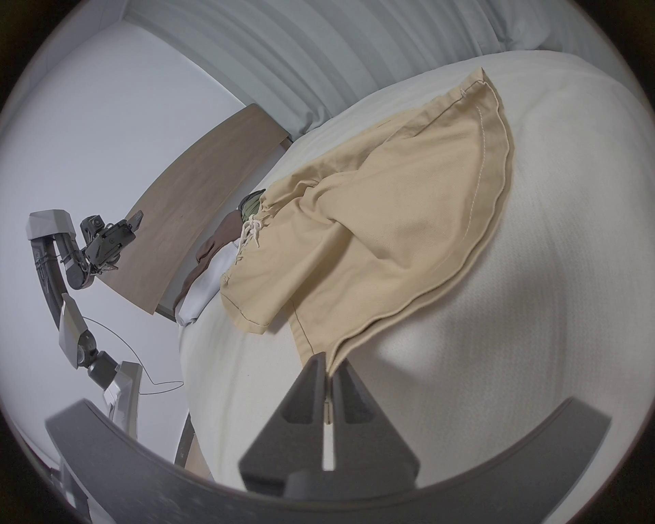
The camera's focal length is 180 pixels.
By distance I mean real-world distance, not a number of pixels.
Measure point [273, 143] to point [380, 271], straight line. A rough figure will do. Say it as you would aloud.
One thousand four hundred thirteen millimetres.

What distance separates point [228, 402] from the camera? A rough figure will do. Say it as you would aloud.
One hundred fifty-nine millimetres.

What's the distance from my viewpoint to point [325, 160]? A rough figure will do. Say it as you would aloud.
Two hundred nine millimetres.

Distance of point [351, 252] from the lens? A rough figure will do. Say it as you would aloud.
One hundred fifty-four millimetres.

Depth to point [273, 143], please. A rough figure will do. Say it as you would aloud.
One thousand one hundred thirty millimetres.

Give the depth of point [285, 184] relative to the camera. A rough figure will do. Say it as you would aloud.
Two hundred seventy-one millimetres.

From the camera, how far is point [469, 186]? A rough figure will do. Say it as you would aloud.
Ninety-one millimetres.

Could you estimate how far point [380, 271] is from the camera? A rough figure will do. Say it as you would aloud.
One hundred thirty millimetres.

